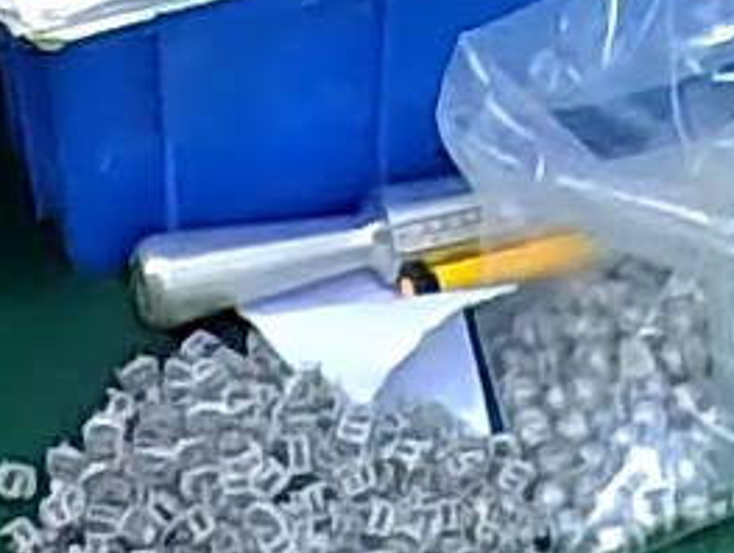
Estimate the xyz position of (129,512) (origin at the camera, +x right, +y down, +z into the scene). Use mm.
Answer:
(-50, 49, 351)

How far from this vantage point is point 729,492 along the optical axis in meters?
0.360

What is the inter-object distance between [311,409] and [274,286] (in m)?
0.046

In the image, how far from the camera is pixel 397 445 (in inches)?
14.31

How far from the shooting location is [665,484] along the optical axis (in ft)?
1.168

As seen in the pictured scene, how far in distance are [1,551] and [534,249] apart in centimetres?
14.3

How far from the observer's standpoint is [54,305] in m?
0.414

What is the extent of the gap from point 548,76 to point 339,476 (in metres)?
0.107

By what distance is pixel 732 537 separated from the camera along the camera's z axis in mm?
362

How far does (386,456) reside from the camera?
36.0 centimetres

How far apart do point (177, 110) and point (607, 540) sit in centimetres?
15.6

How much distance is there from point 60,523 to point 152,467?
0.023m

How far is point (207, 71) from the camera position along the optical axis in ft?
1.346

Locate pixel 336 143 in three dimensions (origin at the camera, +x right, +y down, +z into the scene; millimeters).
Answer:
(-8, -35, 443)

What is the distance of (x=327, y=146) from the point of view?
17.47 inches

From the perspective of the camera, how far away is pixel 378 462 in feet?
1.178

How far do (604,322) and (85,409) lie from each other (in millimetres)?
120

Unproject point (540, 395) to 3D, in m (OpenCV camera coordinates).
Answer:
(0.039, 0.027, 0.382)
